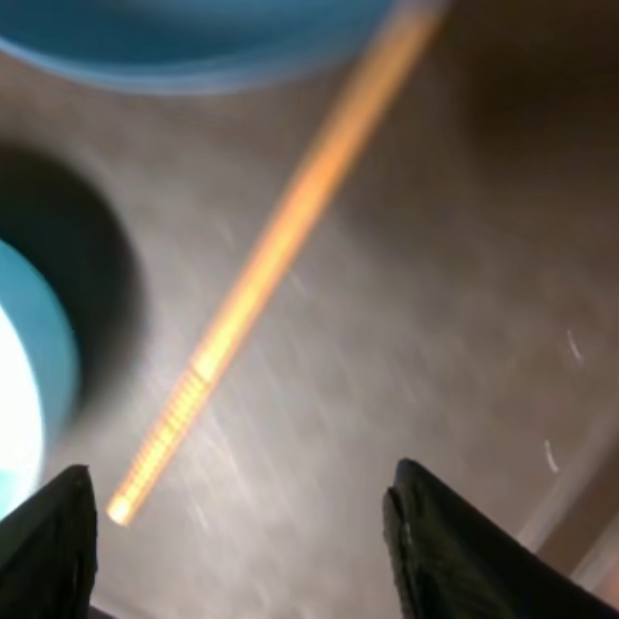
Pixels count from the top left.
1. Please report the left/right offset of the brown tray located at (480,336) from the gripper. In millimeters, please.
76 millimeters to the right
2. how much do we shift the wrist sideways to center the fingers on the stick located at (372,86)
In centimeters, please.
4.0 centimeters to the right
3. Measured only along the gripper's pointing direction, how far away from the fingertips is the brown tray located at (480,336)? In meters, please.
about 0.081 meters
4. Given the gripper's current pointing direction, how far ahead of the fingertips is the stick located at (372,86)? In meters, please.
about 0.100 meters
